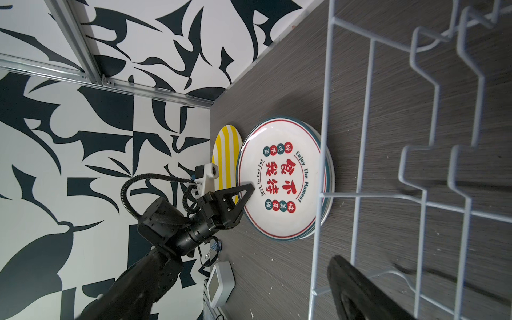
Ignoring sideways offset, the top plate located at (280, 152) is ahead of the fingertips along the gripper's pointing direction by 23.7 cm.
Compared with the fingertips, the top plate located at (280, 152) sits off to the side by 5.4 cm to the right.
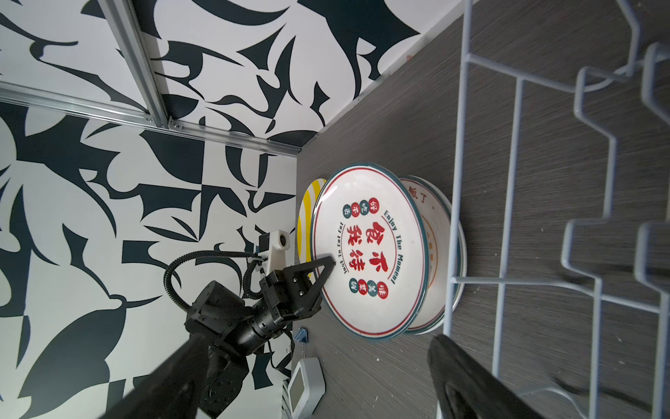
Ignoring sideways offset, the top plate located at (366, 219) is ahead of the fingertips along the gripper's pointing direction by 19.7 cm.
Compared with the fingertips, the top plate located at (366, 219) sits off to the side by 4.8 cm to the right.
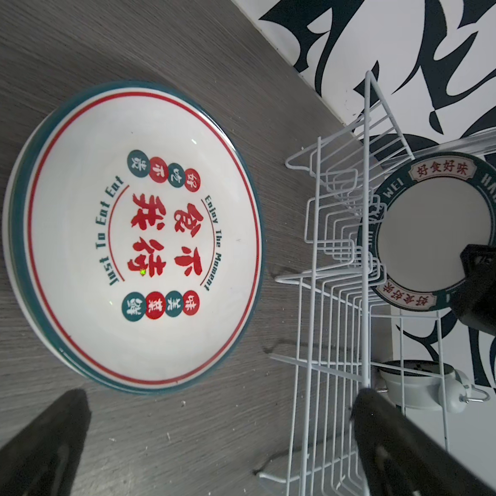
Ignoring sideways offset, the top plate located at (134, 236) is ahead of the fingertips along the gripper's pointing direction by 12.5 cm.
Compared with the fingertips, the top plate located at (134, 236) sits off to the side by 5.8 cm to the left.
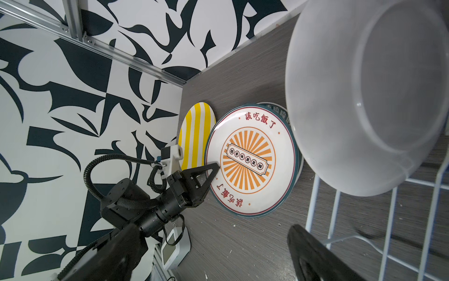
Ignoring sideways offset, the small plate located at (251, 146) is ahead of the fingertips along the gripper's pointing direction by 21.3 cm.
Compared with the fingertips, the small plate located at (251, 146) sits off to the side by 6.3 cm to the right.
